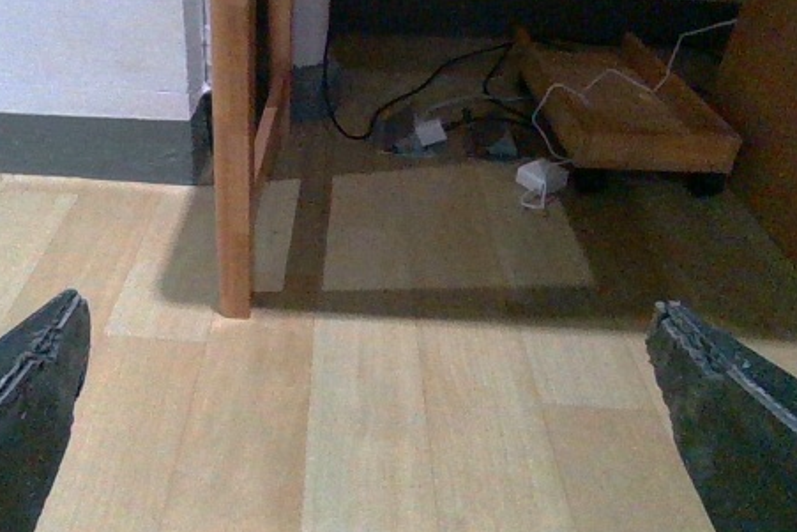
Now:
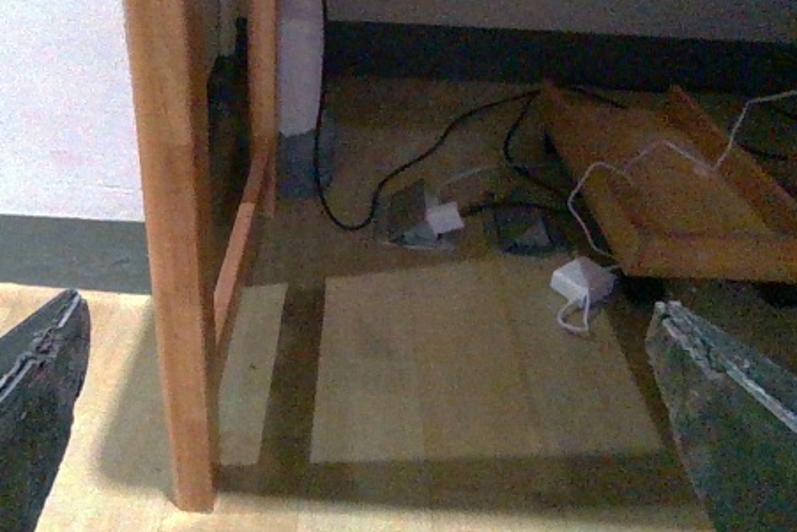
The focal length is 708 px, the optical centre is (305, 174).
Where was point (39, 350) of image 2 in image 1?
on the gripper
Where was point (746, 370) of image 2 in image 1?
on the gripper
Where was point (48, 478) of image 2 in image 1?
on the gripper
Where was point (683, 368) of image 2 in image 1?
on the gripper
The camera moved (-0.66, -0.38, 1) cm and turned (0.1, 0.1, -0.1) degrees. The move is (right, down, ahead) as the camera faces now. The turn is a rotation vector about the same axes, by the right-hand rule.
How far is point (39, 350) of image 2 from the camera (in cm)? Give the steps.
In image 1: it moves with the camera, so can't triangulate
Estimated depth: about 8.5 cm
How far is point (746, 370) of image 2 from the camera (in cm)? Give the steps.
In image 1: it moves with the camera, so can't triangulate
Estimated depth: about 8.4 cm
